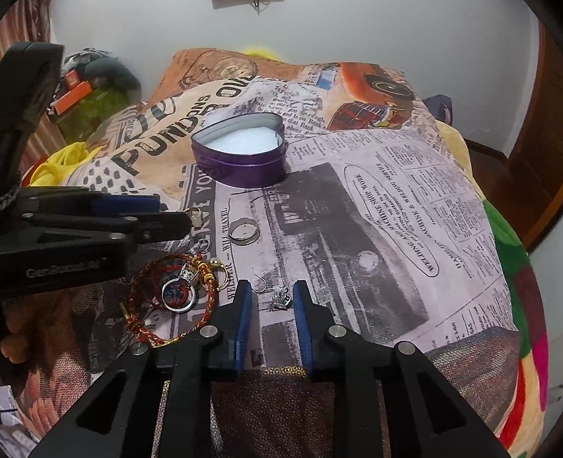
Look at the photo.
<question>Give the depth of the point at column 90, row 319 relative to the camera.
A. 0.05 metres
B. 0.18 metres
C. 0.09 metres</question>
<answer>C.</answer>
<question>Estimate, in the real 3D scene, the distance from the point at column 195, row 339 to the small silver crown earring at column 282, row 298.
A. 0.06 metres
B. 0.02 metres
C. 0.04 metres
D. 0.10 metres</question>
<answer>A.</answer>
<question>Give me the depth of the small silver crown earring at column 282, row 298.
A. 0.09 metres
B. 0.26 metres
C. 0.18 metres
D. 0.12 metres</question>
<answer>D.</answer>
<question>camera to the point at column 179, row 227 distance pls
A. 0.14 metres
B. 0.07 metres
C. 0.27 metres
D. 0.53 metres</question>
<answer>A.</answer>
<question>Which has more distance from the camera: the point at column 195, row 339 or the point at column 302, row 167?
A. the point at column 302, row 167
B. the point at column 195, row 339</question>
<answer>A.</answer>
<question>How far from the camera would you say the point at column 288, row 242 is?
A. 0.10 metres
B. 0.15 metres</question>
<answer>B.</answer>
